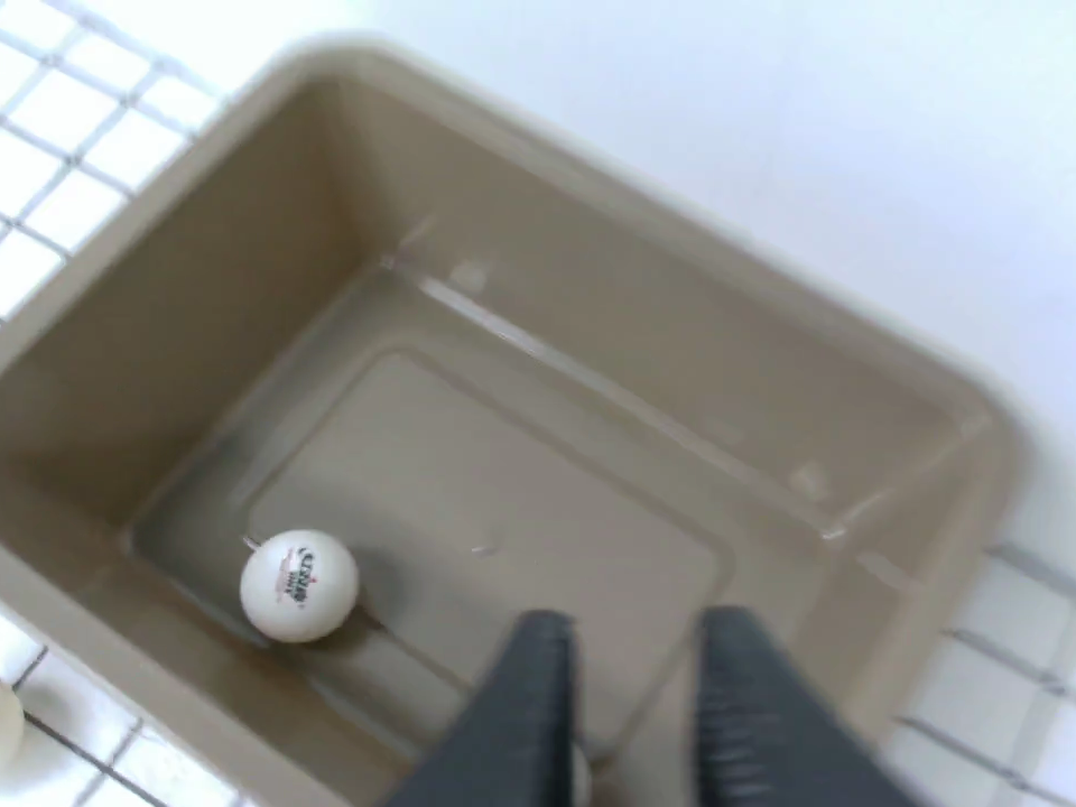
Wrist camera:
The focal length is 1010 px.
The depth of the ball seen at (297, 575) is 0.356 meters.
The ball seen at (297, 575) measures 0.041 meters across.
